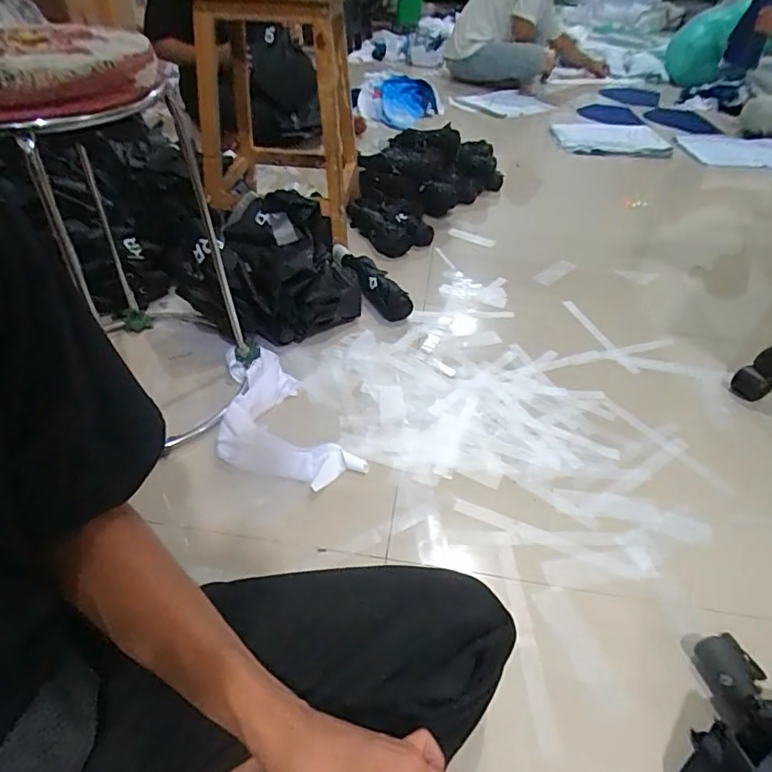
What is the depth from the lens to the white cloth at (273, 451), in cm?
80.1
